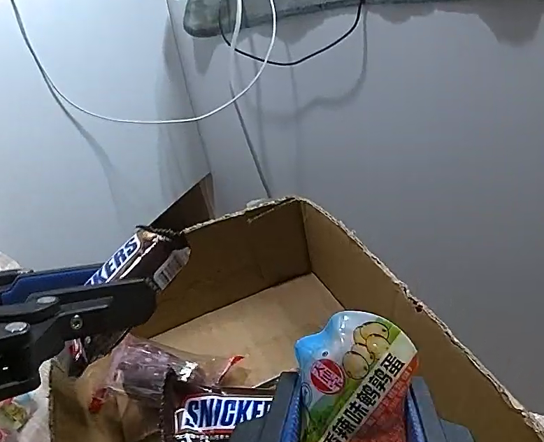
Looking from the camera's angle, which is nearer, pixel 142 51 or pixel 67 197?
pixel 67 197

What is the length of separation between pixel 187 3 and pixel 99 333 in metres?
0.584

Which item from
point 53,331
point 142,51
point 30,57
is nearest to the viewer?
point 53,331

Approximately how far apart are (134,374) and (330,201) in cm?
50.5

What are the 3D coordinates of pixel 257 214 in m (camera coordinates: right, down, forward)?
(-0.009, -0.004, 0.271)

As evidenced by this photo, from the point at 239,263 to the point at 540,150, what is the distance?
396mm

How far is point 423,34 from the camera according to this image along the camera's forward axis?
1.498ft

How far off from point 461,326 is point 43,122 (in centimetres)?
70.9

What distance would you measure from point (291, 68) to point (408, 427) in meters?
0.556

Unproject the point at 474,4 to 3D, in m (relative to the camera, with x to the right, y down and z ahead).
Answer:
(0.213, -0.253, 0.404)

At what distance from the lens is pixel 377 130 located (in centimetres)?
56.2

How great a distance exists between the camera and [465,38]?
0.431m

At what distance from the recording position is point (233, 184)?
0.770m

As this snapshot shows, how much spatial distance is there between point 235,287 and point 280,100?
40.1cm

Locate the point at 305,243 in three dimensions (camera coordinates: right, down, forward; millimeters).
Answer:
(22, 15, 287)

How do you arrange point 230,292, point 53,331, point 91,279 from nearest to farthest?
1. point 53,331
2. point 91,279
3. point 230,292

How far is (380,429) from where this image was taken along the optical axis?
0.313 ft

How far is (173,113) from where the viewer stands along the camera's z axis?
68.2 centimetres

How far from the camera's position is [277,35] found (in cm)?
56.0

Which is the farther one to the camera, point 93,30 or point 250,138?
point 250,138

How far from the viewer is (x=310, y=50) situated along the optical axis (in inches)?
21.59

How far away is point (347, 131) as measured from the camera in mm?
588

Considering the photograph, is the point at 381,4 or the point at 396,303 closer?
the point at 396,303
